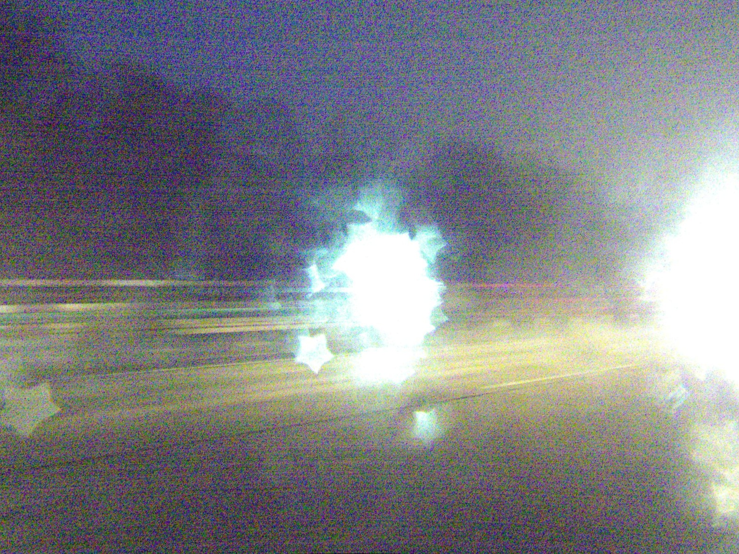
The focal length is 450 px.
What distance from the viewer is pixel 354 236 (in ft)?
145

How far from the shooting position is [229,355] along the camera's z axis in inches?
354

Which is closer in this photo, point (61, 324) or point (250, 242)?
point (61, 324)

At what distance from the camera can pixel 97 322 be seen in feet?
27.2

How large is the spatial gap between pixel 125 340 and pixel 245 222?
24399 mm

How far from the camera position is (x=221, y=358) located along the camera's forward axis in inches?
341

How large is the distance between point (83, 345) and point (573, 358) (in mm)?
9399

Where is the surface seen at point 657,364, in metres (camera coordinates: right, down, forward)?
(5.16, 1.51, 8.26)

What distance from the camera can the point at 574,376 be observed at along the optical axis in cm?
723

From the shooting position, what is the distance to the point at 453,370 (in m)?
7.81

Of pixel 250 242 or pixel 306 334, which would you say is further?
pixel 250 242

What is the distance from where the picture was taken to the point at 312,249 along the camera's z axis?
115 ft

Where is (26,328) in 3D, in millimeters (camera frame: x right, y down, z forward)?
(-5937, 851, 7718)

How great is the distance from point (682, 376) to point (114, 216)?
36.3 metres

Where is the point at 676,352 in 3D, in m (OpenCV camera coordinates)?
(6.59, 1.54, 9.92)

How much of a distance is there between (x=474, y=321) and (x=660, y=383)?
7.73 meters

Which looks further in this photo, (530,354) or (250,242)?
(250,242)

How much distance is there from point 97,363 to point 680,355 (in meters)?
11.1

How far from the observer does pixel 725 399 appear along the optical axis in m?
5.98

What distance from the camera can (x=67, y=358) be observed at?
7.82 metres

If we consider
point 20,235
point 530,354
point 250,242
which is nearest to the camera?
point 530,354

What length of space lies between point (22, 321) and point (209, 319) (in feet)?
10.4

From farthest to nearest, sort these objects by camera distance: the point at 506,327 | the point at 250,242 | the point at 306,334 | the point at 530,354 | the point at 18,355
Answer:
the point at 250,242 → the point at 506,327 → the point at 306,334 → the point at 530,354 → the point at 18,355
